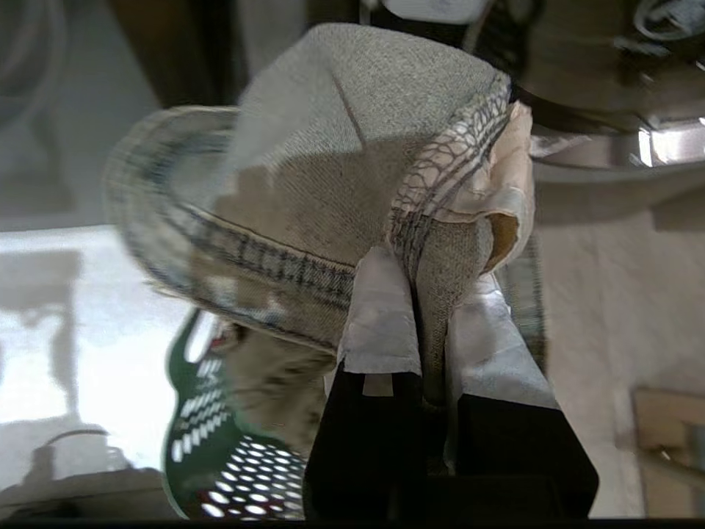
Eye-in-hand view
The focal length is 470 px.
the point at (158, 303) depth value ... 752 mm
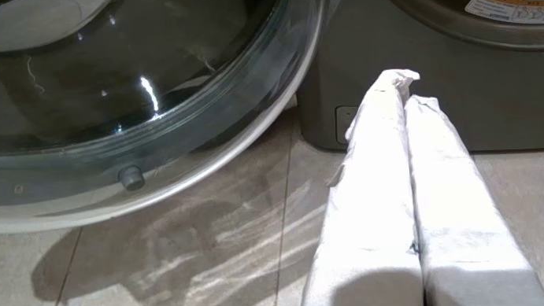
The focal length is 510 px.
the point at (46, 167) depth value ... 500 mm
